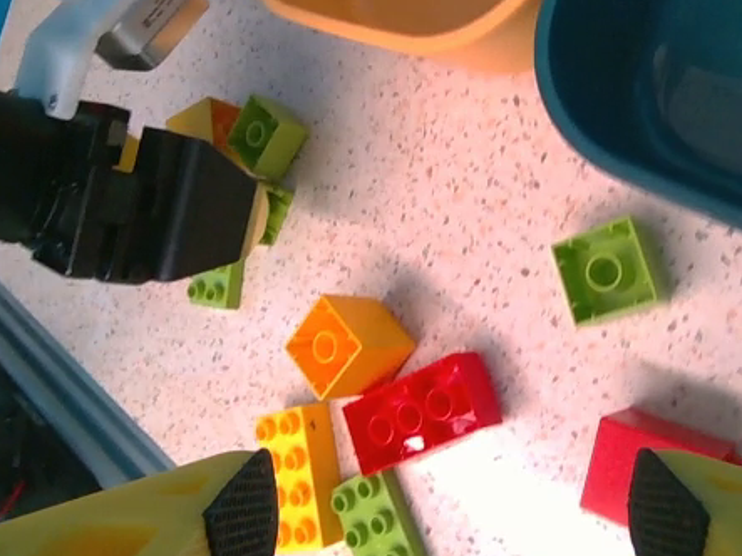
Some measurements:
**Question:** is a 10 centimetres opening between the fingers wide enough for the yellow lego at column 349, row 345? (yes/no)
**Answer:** Yes.

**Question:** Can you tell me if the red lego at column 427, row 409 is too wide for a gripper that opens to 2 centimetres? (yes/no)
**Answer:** Yes.

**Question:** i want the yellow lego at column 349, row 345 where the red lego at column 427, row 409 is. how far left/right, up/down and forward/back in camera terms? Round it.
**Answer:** 3 centimetres to the right, then 2 centimetres down, then 1 centimetre back.

